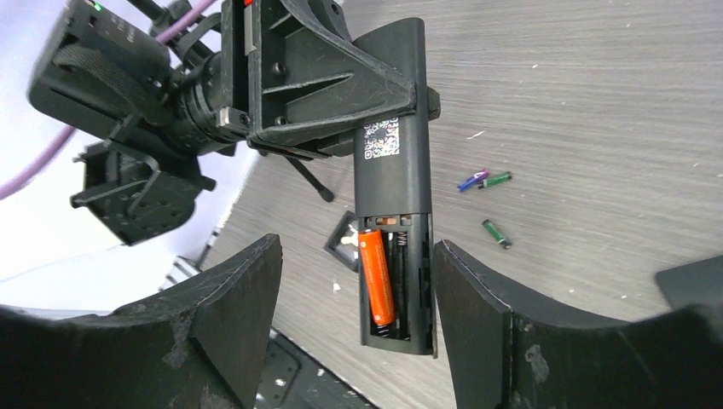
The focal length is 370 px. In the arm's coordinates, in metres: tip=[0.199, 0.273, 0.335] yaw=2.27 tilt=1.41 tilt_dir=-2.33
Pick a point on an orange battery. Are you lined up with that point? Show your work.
Orange battery: pixel (370, 236)
Going straight down, the gripper lands at: (378, 260)
Offset right in the picture ≈ -0.001 m
Offset up in the picture ≈ 0.009 m
Picture right, in the arm's axes = (cos(yaw), sin(yaw)) = (cos(2.27), sin(2.27)) = (-0.644, 0.765)
Picture up, in the arm's axes = (-sin(yaw), cos(yaw)) = (-0.765, -0.644)
Move = offset right × picture right + offset up × picture up = -0.001 × (-0.644, 0.765) + 0.009 × (-0.765, -0.644) = (-0.006, -0.007) m
New position = tip + move = (0.199, 0.273) + (-0.006, -0.007) = (0.193, 0.266) m
Length of the move = √((-0.006)² + (-0.007)²) = 0.009 m
Lined up (within 0.02 m)? 0.009 < 0.02, so yes
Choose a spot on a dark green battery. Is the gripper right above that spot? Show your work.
Dark green battery: pixel (503, 242)
Going straight down, the gripper lands at: (378, 260)
Offset right in the picture ≈ 0.001 m
Offset up in the picture ≈ 0.112 m
Picture right, in the arm's axes = (cos(yaw), sin(yaw)) = (cos(2.27), sin(2.27)) = (-0.644, 0.765)
Picture up, in the arm's axes = (-sin(yaw), cos(yaw)) = (-0.765, -0.644)
Move = offset right × picture right + offset up × picture up = 0.001 × (-0.644, 0.765) + 0.112 × (-0.765, -0.644) = (-0.086, -0.071) m
New position = tip + move = (0.199, 0.273) + (-0.086, -0.071) = (0.113, 0.202) m
Length of the move = √((-0.086)² + (-0.071)²) = 0.112 m
Lined up (within 0.02 m)? 0.112 ≥ 0.02, so no
